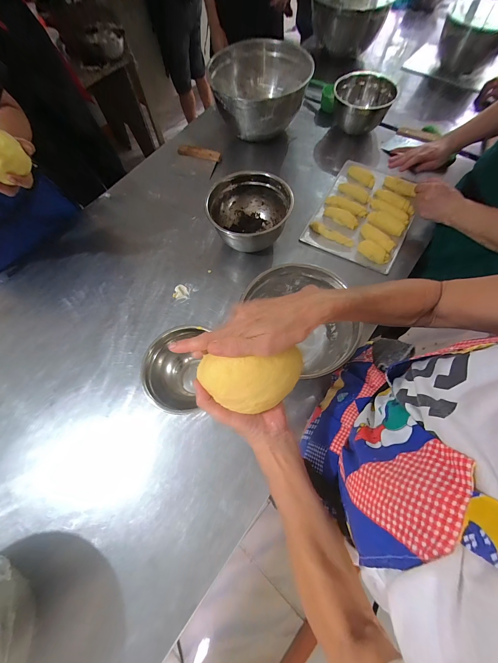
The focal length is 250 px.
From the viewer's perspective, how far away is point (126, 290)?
0.668 metres

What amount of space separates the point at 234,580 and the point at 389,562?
121.2 cm

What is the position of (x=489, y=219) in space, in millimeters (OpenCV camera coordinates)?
(495, -231, 518)

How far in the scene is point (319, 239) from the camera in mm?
693

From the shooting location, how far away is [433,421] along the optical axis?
0.651ft

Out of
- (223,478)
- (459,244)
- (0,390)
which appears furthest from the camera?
(459,244)

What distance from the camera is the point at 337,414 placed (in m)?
0.388

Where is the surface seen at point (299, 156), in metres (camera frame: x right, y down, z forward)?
(0.163, -0.569, 0.821)

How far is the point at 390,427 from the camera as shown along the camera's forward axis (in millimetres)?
248

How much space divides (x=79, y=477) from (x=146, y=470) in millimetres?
136

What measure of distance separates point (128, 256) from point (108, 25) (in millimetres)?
1387

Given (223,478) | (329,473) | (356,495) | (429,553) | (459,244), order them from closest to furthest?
(429,553), (356,495), (329,473), (223,478), (459,244)

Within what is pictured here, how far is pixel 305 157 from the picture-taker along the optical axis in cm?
82.2

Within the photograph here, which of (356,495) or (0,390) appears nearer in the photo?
(356,495)

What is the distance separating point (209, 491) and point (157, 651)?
0.224 m

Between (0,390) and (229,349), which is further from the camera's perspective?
(0,390)

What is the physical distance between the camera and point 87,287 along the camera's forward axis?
0.680m

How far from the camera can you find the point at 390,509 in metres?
0.186

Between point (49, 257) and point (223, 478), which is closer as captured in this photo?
point (223, 478)

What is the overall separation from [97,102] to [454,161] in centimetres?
193.8

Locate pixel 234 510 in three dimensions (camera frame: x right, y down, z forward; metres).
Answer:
(-0.027, 0.338, 0.475)

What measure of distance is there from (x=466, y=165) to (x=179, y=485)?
112.7 centimetres

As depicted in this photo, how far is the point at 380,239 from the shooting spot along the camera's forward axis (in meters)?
0.644
